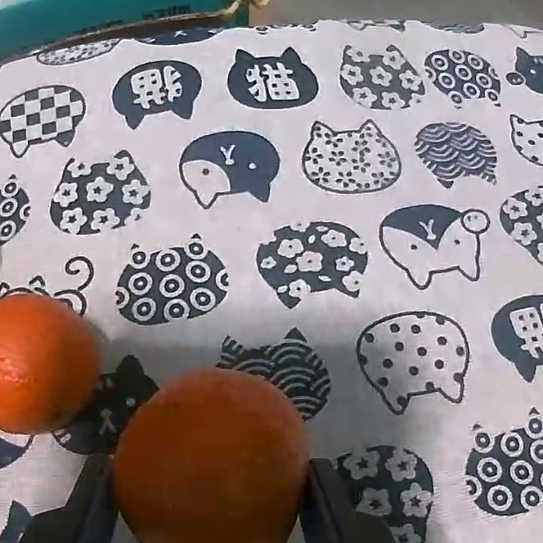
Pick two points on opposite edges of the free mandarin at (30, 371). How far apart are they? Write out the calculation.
Real size: about 4.2 cm
Opposite edges: (30, 293), (30, 434)
Size in the image = 434 - 293 = 141 px
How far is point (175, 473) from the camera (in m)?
0.09
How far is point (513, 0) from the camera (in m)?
0.90
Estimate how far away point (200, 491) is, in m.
0.09
